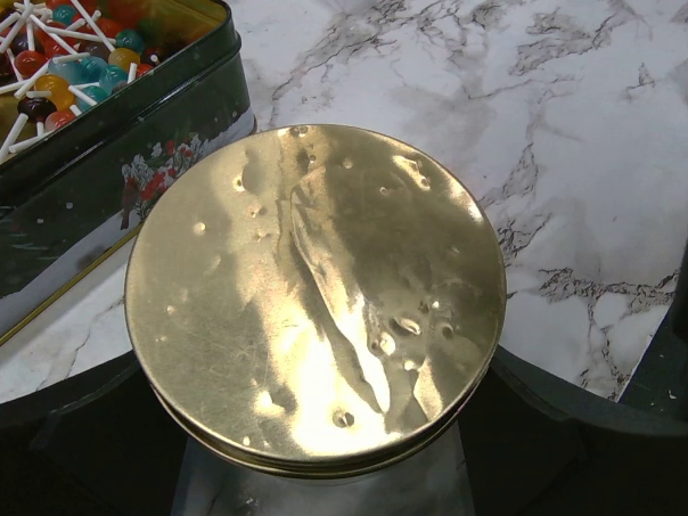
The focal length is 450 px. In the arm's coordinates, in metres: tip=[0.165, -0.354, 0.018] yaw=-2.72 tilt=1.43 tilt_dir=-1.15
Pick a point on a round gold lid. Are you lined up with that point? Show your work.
Round gold lid: pixel (319, 292)
Where the gripper would land if lowered straight down: (324, 330)
Offset right in the image ≈ 0.001 m
Offset up in the image ≈ -0.017 m, after correcting for the viewing angle (in raw pixels, the point is above the landing spot)
Image right, in the arm's axes = (cos(yaw), sin(yaw)) = (cos(-2.72), sin(-2.72)) = (-0.912, -0.409)
Image up, in the arm's axes = (-sin(yaw), cos(yaw)) = (0.409, -0.912)
Move = offset right × image right + offset up × image up = 0.001 × (-0.912, -0.409) + (-0.017) × (0.409, -0.912) = (-0.008, 0.015) m
New position = tip + move = (0.165, -0.354) + (-0.008, 0.015) = (0.157, -0.339) m
Length of the move = √((-0.008)² + 0.015²) = 0.017 m
Lined up (within 0.02 m)? 0.017 < 0.02, so yes
